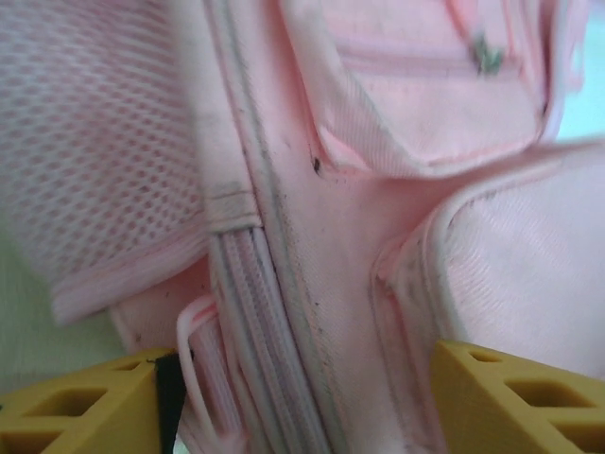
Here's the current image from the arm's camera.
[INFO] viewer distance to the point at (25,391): 70 mm
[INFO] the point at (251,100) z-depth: 80 mm
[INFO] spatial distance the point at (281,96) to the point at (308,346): 58 mm
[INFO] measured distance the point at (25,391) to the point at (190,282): 38 mm
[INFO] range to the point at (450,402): 83 mm
